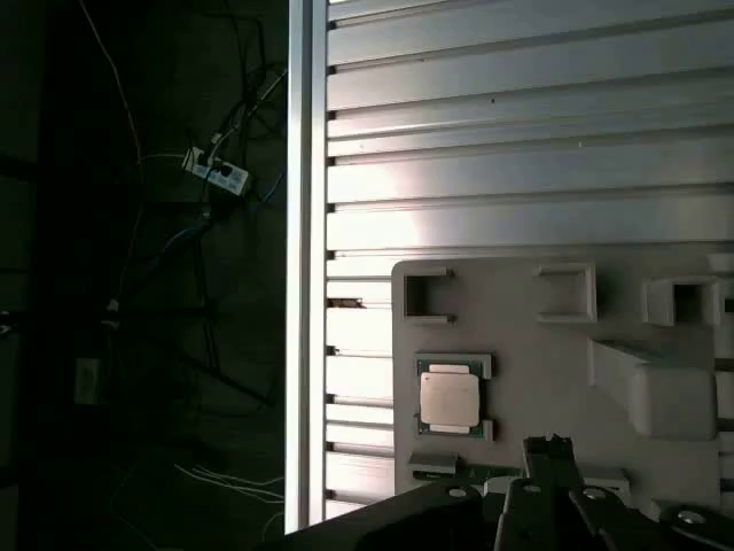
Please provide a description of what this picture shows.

A view from above shows a ribbed metal surface holding a fixture plate with a square computer chip and other parts, with dark gripper parts at the lower edge and cables in a shadowy area to the left.

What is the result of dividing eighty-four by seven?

Eighty-four divided by seven equals twelve.

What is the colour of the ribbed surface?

Silvery grey

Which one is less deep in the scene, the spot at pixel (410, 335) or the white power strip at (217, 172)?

The spot at pixel (410, 335)

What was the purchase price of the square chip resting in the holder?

The price of the chip cannot be determined from the photo.

